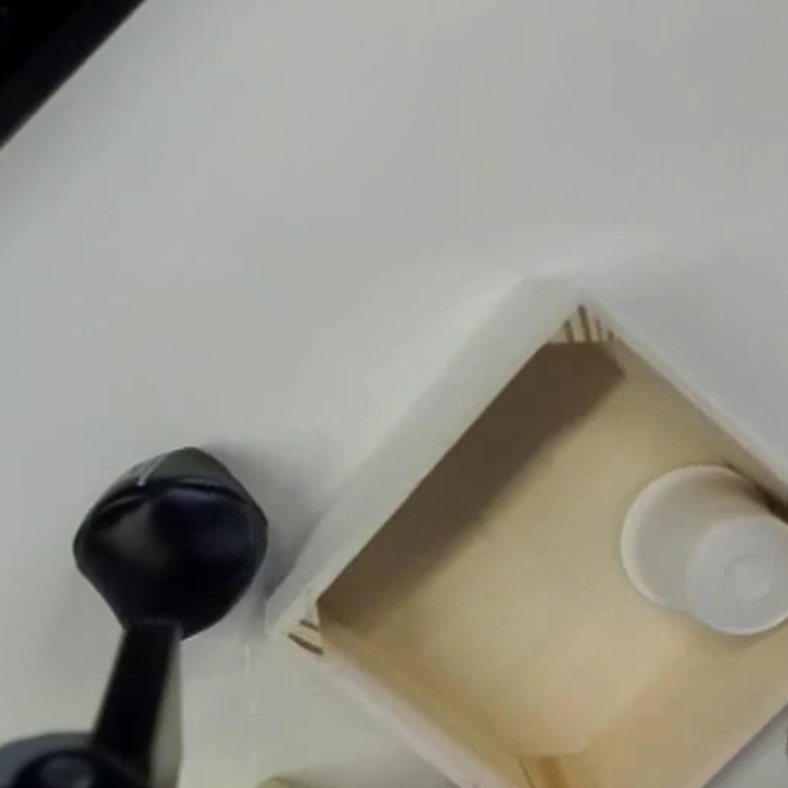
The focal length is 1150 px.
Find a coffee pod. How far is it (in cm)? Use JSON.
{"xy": [715, 548], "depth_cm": 34.1}
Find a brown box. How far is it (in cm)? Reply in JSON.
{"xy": [510, 592], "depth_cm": 39.6}
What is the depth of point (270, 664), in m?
0.404
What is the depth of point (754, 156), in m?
0.360
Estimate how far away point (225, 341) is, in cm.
37.5
